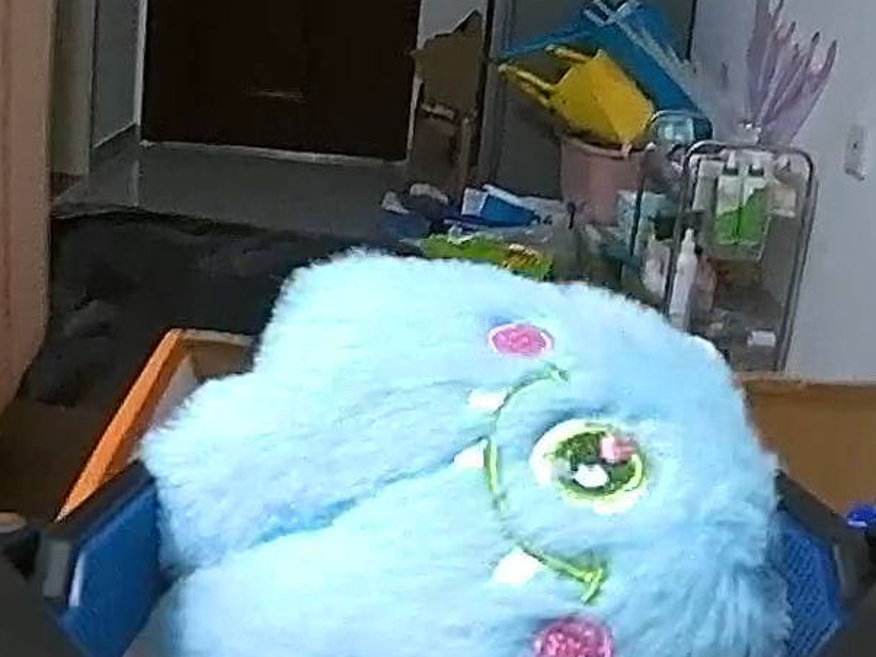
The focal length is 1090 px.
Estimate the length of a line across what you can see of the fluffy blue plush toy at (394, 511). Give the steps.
Real span ≈ 7.3 cm
Endpoints: (160, 516), (774, 504)
Span in pixels = √((774 − 160)² + (516 − 504)²) = 614 px
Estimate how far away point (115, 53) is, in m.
4.379
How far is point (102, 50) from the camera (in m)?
4.207
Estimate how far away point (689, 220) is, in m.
1.971
